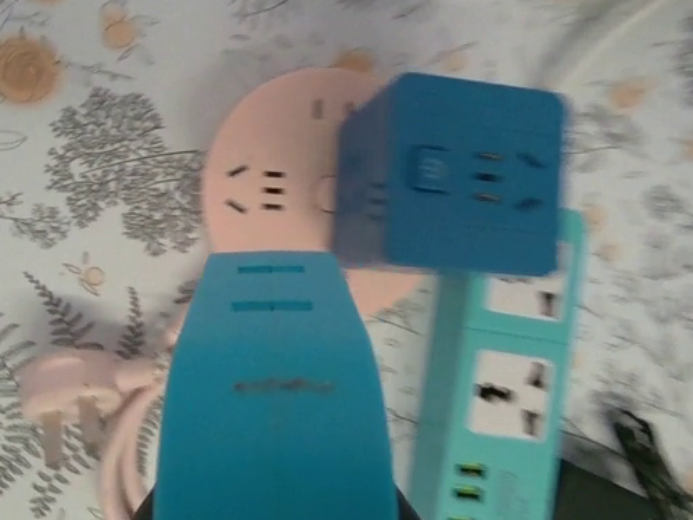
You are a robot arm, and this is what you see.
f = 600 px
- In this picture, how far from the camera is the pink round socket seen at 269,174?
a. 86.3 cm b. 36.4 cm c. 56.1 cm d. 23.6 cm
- d. 23.6 cm
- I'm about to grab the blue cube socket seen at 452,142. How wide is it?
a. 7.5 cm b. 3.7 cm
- a. 7.5 cm
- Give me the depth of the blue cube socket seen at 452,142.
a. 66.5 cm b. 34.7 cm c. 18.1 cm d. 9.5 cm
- c. 18.1 cm
